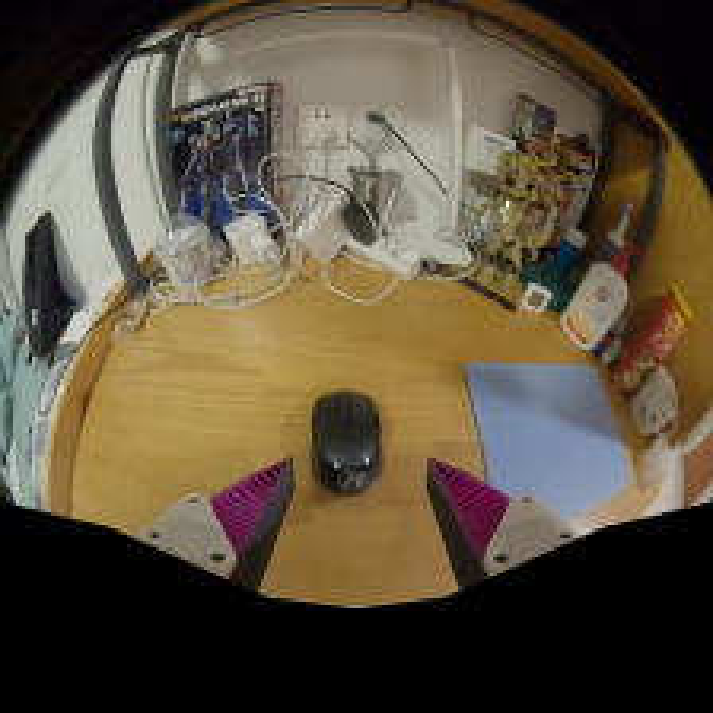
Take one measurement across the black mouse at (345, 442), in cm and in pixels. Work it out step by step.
Physical span ≈ 5.4 cm
Edge pixels: (313, 442), (380, 442)
Span in the image = 380 − 313 = 67 px
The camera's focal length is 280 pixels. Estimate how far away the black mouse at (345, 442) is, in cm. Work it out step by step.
Depth = focal length × physical span / span in the image = 280 × 5.4 / 67 = 22.6 cm
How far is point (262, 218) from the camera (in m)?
0.41
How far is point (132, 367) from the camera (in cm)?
28.4
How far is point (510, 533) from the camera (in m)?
0.07
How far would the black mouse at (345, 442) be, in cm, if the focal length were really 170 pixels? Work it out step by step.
Depth = focal length × physical span / span in the image = 170 × 5.4 / 67 = 13.7 cm
